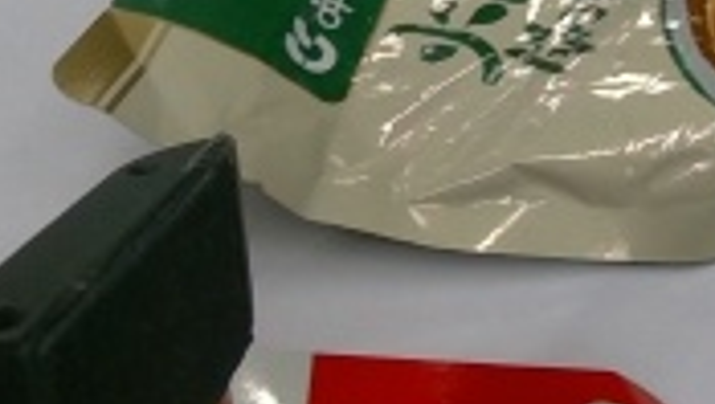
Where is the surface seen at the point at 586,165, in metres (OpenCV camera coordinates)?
(0.043, -0.007, 0.162)

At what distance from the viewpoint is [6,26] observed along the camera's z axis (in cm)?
22.5

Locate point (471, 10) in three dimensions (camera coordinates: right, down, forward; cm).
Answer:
(2.6, -4.3, 19.5)

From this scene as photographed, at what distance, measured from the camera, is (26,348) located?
66 mm

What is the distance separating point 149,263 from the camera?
0.080m

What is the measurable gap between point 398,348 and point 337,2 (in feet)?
0.262

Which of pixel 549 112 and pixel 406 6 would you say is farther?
pixel 406 6

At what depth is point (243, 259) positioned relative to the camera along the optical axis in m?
0.100

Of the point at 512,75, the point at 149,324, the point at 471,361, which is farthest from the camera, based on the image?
the point at 512,75

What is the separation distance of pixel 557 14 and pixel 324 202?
6.8 cm

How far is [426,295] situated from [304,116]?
43 mm

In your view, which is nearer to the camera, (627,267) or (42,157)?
(627,267)

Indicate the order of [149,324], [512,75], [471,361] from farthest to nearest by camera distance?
[512,75]
[471,361]
[149,324]

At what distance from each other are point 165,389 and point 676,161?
107mm

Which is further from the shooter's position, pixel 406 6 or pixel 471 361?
pixel 406 6

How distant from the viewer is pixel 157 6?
179mm

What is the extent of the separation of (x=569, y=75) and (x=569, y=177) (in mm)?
24

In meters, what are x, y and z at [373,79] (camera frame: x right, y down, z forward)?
(0.004, -0.026, 0.188)

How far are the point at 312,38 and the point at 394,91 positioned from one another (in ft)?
0.069

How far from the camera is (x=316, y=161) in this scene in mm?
173

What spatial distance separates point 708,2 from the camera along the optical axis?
0.172 m

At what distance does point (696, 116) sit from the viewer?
157mm

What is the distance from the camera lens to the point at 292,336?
0.168 metres
